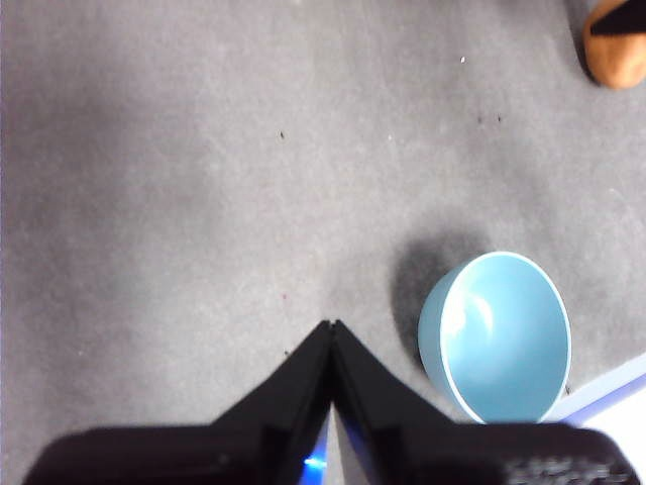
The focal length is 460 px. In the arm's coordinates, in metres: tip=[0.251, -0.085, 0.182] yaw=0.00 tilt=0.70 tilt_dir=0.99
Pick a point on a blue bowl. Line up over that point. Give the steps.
Blue bowl: at (495, 325)
Spot straight below the gripper: (211, 348)
Error right in the picture ~ 0.224 m
Error up in the picture ~ 0.016 m
Picture right, in the arm's axes = (cos(yaw), sin(yaw)) = (cos(0.00), sin(0.00)) = (1.000, 0.000)
Picture up, in the arm's axes = (-sin(yaw), cos(yaw)) = (0.000, 1.000)
Move = error right * picture right + error up * picture up = 0.224 * (1.000, 0.000) + 0.016 * (0.000, 1.000) = (0.224, 0.016) m
Goal = tip + move = (0.251, -0.085) + (0.224, 0.016) = (0.475, -0.069) m
Length of the move = sqrt(0.224**2 + 0.016**2) = 0.225 m
Lined up before moving (within 0.02 m)? 0.225 >= 0.02, so no
